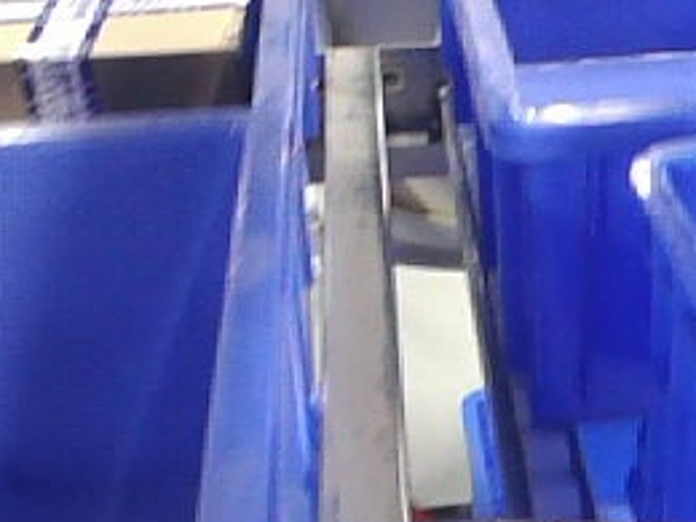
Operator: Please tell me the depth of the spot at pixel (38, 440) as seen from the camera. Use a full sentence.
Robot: The distance from the camera to the spot at pixel (38, 440) is 58.0cm.
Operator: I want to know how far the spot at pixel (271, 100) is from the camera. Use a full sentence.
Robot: From the lens, the spot at pixel (271, 100) is about 54.4cm away.
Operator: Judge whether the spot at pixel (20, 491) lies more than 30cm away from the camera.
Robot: Yes.
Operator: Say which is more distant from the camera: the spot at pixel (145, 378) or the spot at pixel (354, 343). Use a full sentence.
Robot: From the camera's viewpoint, the farther of the spot at pixel (145, 378) and the spot at pixel (354, 343) is the spot at pixel (354, 343).
